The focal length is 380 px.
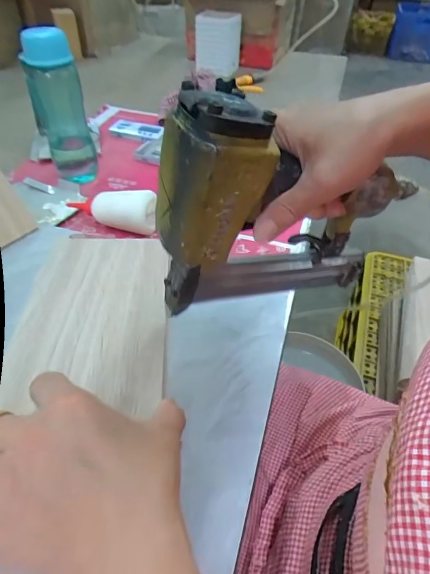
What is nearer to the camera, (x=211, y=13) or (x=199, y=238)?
(x=199, y=238)

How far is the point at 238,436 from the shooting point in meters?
0.358

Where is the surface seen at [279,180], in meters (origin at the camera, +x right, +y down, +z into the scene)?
(0.044, -0.073, 0.261)

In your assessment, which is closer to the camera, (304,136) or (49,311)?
(304,136)

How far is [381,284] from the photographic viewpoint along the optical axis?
1.080m

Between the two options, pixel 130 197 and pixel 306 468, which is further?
pixel 130 197

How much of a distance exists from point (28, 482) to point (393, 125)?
298mm

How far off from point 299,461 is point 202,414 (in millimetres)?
141

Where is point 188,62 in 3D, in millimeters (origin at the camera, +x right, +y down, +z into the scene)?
(-91, -783, 1334)

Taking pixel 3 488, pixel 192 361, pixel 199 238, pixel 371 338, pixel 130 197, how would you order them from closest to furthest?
pixel 3 488 → pixel 199 238 → pixel 192 361 → pixel 130 197 → pixel 371 338

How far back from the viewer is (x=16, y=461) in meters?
0.198

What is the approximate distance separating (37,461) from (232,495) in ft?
0.629

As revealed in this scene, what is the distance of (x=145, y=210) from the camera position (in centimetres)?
55.6

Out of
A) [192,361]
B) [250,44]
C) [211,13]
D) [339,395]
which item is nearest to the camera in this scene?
[192,361]

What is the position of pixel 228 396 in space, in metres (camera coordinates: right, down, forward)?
(0.014, 0.109, 0.382)

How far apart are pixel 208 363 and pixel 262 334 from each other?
0.260ft

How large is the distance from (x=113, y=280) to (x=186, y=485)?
19.3 centimetres

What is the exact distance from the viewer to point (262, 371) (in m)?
0.413

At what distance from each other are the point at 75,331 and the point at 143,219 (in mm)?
286

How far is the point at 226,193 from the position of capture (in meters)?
0.226

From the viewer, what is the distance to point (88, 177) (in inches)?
29.17

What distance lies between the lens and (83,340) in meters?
0.312

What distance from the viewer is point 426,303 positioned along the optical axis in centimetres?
70.4
